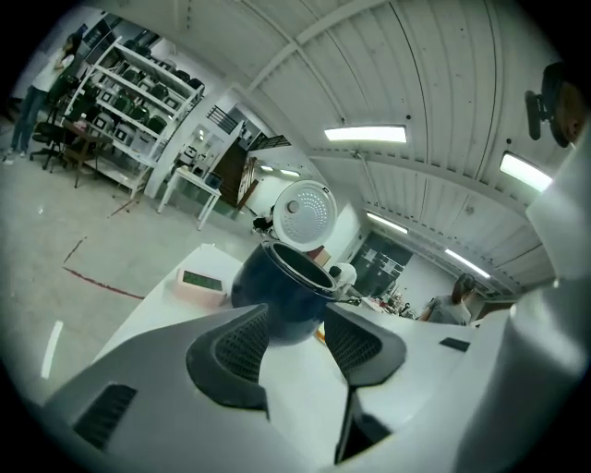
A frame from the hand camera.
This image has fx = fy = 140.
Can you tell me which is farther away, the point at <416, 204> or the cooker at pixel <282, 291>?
The point at <416, 204>

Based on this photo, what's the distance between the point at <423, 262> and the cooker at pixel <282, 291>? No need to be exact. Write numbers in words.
Seventeen feet

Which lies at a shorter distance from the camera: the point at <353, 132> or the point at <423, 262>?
The point at <353, 132>

